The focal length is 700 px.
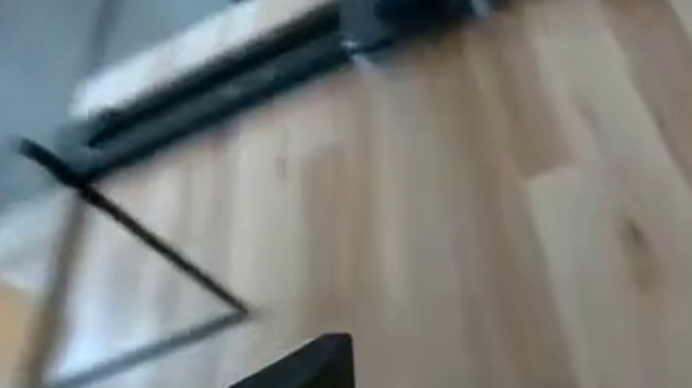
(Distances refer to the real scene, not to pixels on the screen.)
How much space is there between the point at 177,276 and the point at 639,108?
35.0 cm

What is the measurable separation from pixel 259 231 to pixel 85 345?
0.159m

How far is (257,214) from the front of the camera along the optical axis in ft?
1.778

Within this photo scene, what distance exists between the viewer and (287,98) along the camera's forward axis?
0.617 metres

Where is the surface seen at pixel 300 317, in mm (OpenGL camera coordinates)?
(-27, -80, -456)

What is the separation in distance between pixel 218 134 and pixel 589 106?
332mm

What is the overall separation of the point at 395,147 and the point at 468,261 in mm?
127

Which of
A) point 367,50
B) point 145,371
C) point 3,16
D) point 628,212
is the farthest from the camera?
point 3,16

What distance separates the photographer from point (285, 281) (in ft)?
1.587

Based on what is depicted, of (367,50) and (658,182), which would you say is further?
(367,50)

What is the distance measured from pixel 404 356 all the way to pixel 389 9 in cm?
29.7

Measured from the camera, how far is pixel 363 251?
0.462 m

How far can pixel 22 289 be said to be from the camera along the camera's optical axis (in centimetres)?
35.5

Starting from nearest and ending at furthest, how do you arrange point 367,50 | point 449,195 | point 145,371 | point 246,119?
point 449,195 < point 145,371 < point 367,50 < point 246,119

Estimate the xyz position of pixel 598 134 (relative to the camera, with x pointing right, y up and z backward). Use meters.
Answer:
(0.154, 0.037, -0.413)

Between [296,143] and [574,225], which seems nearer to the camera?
[574,225]

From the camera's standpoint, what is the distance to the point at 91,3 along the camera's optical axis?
3289 millimetres

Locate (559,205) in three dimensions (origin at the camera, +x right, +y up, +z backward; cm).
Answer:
(12.5, -0.6, -39.8)

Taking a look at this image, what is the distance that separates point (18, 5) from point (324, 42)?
11.574ft

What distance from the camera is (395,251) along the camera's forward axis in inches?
17.57

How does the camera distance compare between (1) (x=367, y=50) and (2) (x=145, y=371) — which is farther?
(1) (x=367, y=50)

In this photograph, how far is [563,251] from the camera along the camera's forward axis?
0.377 metres

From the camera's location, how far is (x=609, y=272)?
35.3cm
